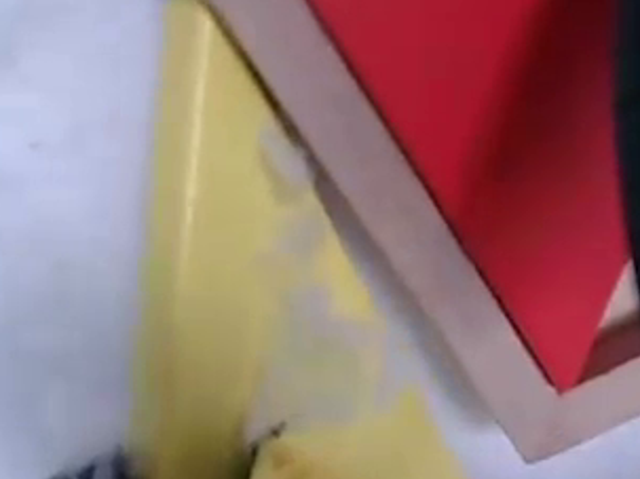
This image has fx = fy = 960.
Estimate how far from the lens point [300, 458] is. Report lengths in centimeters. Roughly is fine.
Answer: 13
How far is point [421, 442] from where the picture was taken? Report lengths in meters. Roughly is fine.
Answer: 0.15
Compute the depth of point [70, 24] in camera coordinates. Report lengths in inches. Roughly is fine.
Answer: 5
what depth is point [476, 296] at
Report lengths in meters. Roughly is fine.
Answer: 0.14
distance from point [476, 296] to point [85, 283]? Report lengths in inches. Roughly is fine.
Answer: 2
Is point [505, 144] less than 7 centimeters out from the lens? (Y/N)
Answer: N
